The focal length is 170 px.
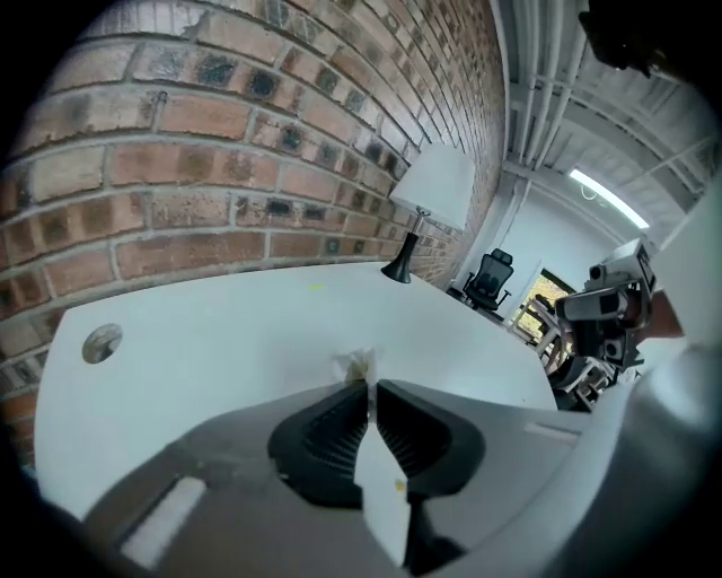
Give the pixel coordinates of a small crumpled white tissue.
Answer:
(359, 365)

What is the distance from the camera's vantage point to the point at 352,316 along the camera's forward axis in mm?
265

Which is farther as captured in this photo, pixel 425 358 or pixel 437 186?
pixel 437 186

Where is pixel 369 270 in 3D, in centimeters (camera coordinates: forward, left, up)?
(47.5, -0.9, 7.2)

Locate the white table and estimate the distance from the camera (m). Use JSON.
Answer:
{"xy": [225, 329], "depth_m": 0.158}

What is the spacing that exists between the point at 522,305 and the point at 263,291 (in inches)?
152.33

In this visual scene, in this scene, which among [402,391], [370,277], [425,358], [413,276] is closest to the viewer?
[402,391]

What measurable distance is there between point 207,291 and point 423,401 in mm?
284

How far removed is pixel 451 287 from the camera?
127.97 inches

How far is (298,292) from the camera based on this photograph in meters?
0.269

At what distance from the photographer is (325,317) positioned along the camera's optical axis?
24.0cm

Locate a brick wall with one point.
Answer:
(225,136)

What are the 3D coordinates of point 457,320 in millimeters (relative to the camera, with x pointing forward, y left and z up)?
(387, -223, -59)

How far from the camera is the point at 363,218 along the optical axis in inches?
16.71

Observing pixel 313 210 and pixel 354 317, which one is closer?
pixel 354 317

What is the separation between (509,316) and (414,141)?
11.720ft

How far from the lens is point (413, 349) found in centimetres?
24.2

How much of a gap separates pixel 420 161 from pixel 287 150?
0.978ft

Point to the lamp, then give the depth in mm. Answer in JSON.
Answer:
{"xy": [434, 191], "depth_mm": 323}

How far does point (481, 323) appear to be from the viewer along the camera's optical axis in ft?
1.389

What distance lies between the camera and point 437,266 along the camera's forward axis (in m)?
1.348
